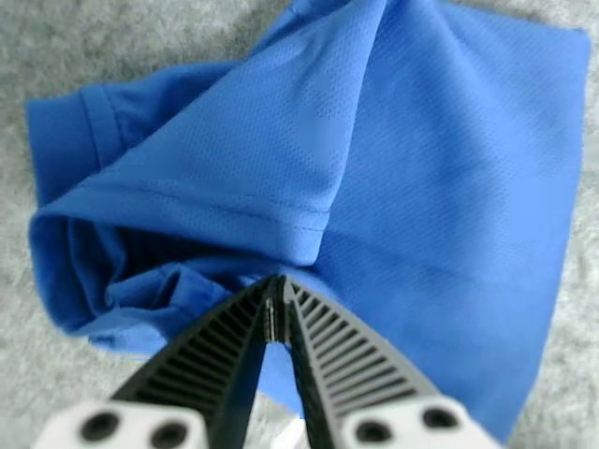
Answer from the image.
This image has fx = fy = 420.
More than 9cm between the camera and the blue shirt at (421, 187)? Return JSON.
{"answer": true}
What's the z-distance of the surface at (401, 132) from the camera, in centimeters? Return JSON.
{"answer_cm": 14.9}
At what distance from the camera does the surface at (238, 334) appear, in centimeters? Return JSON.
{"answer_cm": 10.5}
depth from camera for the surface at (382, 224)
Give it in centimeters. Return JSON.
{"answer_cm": 15.3}
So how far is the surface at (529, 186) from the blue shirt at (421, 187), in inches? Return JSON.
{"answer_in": 1.5}
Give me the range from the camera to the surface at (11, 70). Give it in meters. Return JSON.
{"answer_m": 0.147}
